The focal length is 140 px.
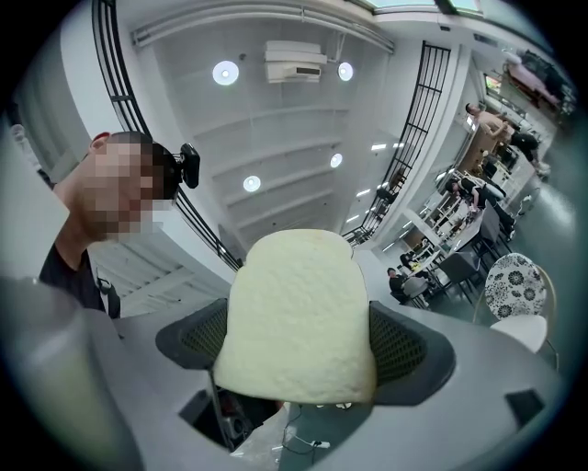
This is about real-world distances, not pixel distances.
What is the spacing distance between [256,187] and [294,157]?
184.6 centimetres

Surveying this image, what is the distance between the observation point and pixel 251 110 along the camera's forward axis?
2.95 meters

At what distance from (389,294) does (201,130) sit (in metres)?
6.72

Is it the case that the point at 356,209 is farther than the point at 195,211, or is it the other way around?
the point at 356,209

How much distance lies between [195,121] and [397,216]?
22.805 feet

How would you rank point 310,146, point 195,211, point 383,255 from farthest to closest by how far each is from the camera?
point 383,255 > point 310,146 > point 195,211

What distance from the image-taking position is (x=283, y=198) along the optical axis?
5.62 meters

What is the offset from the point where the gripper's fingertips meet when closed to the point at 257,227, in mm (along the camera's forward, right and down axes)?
(5873, -1606, -306)

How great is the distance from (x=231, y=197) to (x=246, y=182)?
1.21m

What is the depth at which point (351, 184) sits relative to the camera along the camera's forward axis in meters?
5.53

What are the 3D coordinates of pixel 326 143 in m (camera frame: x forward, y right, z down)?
(4.583, 1.206, -3.341)

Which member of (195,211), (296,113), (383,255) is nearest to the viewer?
(195,211)

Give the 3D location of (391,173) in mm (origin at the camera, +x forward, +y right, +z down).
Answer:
(4195, 3543, -2180)

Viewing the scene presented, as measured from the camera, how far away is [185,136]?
2579 millimetres

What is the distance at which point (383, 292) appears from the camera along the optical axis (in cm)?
324.1

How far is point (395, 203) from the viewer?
4.21 m

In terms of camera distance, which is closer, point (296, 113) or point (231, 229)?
point (296, 113)

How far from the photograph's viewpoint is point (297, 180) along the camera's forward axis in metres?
5.28

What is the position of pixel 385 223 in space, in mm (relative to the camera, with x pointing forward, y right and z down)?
(4940, 3634, -412)

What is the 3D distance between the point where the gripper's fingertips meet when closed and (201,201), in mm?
4165

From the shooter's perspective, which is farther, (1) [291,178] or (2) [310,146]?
(1) [291,178]

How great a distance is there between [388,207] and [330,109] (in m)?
4.19

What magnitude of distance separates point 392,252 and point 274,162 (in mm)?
6757

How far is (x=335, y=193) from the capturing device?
663.1 cm

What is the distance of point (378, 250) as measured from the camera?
6035 mm

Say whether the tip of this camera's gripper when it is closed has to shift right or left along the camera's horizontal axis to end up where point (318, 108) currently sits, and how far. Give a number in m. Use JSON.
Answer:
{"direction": "right", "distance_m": 0.777}

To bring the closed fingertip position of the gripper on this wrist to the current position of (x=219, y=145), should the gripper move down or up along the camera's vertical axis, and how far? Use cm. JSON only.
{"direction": "up", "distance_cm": 253.9}
